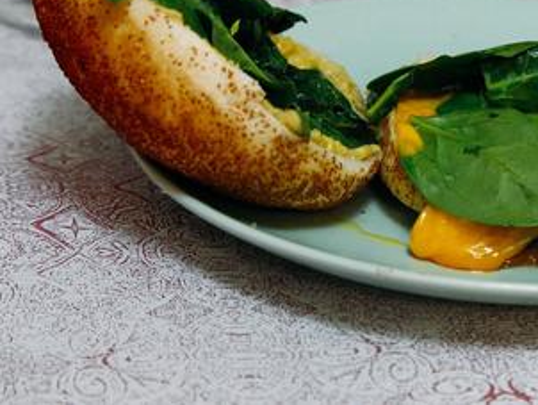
How far off is the spinach leaf @ (435, 75) from whoever took this picture? A rough figure will do. Write numbers in words.
Answer:
five hundred eighty-two millimetres
depth from camera for the sesame seed bun @ (179, 82)
A rough figure will do. Write numbers in words.
Answer:
five hundred twenty-three millimetres
What's the spatial distance between the sesame seed bun @ (179, 82) and the spinach leaf @ (435, 75)? A rough figure will do. Write numbers in words.
Answer:
ninety-two millimetres
Could you estimate how far the surface at (173, 115) is from the camera? A rough figure will do. Write numbers in words.
Answer:
five hundred twenty-seven millimetres
I'd like to know the distance between the surface at (364, 156) and the surface at (155, 252). A rough figure will do. Write numbers in words.
Answer:
sixty-seven millimetres
